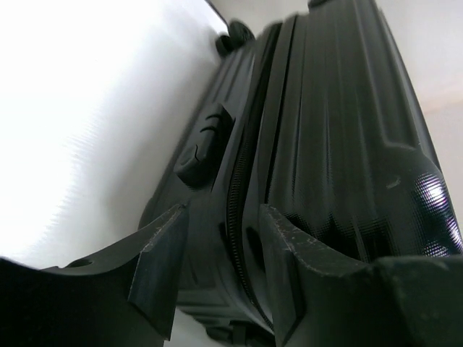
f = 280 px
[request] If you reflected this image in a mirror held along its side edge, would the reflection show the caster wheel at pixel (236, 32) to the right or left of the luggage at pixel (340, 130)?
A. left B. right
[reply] B. right
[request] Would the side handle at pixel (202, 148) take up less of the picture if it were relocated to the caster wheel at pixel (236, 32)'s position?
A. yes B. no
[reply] A. yes
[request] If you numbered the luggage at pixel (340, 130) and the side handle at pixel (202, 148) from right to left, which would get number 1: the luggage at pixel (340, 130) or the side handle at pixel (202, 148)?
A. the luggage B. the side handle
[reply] A. the luggage
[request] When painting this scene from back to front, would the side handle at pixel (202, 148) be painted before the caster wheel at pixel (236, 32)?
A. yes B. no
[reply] B. no
